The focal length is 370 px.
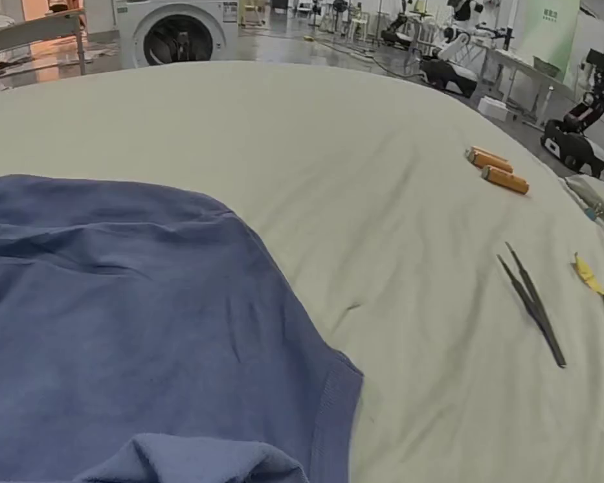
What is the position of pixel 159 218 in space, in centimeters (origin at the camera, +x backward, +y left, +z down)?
(-25.3, 10.1, -1.9)

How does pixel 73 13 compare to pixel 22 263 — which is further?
pixel 73 13

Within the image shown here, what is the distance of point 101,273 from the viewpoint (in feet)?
0.676

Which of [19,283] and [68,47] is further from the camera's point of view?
[68,47]

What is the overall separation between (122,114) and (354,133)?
32.9cm

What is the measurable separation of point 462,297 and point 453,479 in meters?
0.141

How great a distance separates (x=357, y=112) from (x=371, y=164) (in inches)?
8.15

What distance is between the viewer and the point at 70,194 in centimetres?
23.6

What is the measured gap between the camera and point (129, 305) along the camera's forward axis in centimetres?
19.5

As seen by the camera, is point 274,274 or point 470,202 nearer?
point 274,274

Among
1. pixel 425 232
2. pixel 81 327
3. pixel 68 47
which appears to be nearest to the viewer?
pixel 81 327

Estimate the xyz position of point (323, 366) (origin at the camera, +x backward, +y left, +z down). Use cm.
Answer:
(-18.1, -1.2, 6.2)

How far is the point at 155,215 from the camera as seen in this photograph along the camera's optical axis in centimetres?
25.4

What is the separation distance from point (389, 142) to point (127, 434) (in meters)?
0.469

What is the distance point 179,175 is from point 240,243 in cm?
13.4

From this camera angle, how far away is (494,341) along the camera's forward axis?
0.778 feet

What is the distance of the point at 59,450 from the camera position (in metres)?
0.126

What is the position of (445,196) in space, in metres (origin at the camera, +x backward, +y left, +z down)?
(-0.398, -0.159, -0.054)

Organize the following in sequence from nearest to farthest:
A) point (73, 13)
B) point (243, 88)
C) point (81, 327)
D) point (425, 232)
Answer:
point (81, 327)
point (425, 232)
point (243, 88)
point (73, 13)

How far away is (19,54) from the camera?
4.809 metres

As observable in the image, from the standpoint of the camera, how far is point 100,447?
0.438 ft

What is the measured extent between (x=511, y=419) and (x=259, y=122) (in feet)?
1.415

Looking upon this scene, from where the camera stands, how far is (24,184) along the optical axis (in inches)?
8.78
